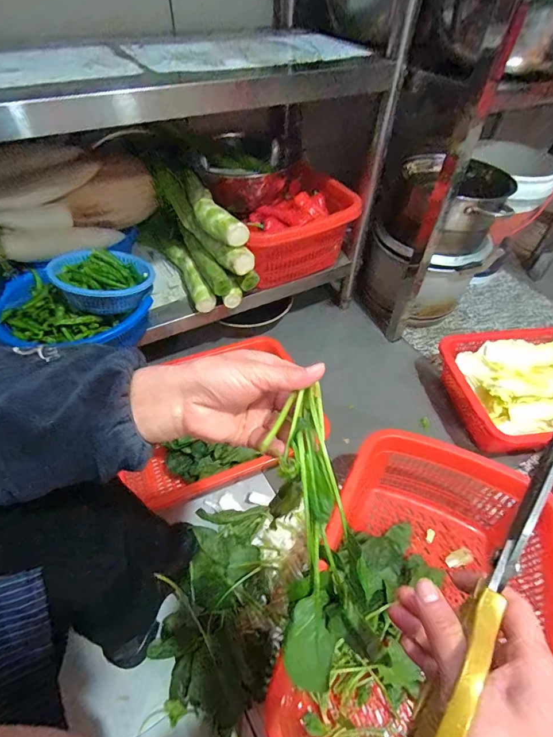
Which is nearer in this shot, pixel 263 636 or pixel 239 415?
pixel 239 415

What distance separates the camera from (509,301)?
4.146 feet

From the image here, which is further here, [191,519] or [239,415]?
[191,519]

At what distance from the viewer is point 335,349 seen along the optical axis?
42.89 inches

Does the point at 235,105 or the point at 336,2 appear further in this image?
the point at 336,2

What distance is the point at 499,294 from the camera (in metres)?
1.289

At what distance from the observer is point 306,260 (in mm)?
976

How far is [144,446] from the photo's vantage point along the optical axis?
0.275 meters

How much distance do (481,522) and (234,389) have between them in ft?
2.363

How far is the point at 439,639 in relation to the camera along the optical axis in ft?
0.609

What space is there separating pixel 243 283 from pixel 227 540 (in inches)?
22.48

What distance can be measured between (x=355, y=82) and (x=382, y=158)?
0.176 meters

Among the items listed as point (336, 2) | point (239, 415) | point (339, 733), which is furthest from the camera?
point (336, 2)

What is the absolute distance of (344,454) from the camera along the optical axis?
2.832 feet

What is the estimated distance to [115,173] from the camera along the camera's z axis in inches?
36.25

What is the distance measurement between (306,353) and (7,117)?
0.760 m

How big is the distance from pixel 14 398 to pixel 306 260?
82.6 cm

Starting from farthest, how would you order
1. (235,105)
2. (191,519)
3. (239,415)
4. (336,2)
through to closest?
1. (336,2)
2. (191,519)
3. (235,105)
4. (239,415)

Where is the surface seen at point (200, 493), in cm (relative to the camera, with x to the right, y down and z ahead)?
(-16.3, 27.3, 78.6)

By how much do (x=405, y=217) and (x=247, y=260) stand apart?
1.802 feet

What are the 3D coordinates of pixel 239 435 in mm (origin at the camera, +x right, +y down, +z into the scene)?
(-29, 53, 286)

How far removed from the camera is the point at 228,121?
3.393ft

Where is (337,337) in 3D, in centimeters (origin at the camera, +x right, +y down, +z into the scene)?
(18.5, -9.2, 112.4)
